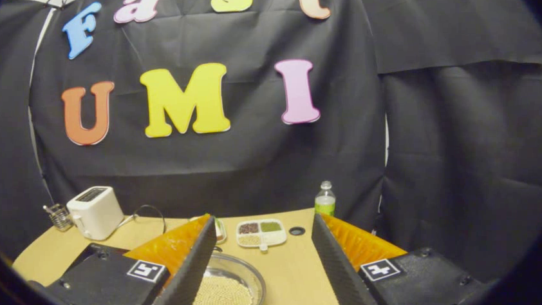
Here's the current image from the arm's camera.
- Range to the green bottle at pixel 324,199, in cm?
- Approx. 58.2cm
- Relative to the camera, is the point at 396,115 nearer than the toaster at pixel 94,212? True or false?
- False
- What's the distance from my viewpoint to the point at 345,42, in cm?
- Approx. 86.2cm
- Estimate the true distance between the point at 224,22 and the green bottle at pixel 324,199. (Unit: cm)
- Approx. 89.3cm
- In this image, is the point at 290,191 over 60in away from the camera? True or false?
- False
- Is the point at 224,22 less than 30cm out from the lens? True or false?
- False
